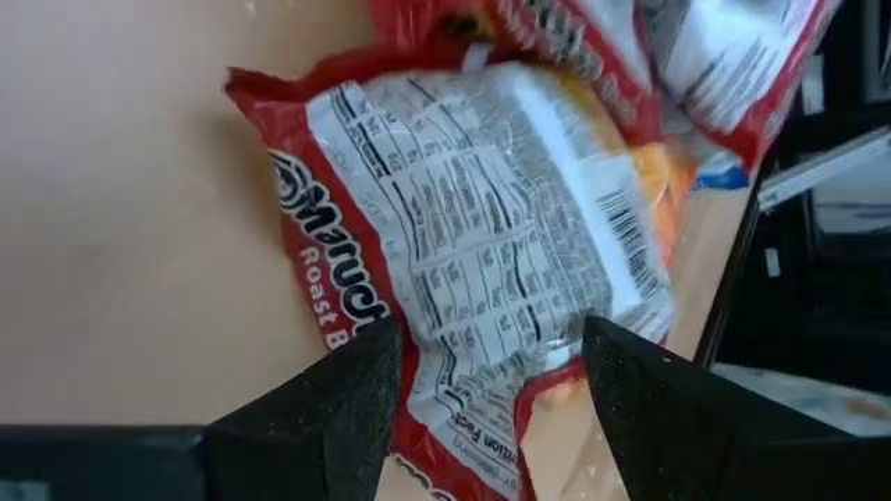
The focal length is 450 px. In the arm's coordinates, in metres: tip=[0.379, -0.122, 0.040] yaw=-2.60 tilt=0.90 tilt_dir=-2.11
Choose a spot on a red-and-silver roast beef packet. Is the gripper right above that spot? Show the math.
Red-and-silver roast beef packet: pixel (474, 237)
Going straight down, the gripper lands at: (491, 333)
Gap right in the image ≈ -0.012 m
Gap up in the image ≈ 0.022 m
Image right, in the arm's axes = (cos(yaw), sin(yaw)) = (cos(-2.60), sin(-2.60)) = (-0.857, -0.516)
Image up, in the arm's axes = (-sin(yaw), cos(yaw)) = (0.516, -0.857)
Move = gap right × image right + gap up × image up = -0.012 × (-0.857, -0.516) + 0.022 × (0.516, -0.857) = (0.022, -0.013) m
Goal = tip + move = (0.379, -0.122) + (0.022, -0.013) = (0.401, -0.135) m
Length of the move = √(0.022² + (-0.013)²) = 0.026 m
Lined up (within 0.02 m)? 0.026 ≥ 0.02, so no
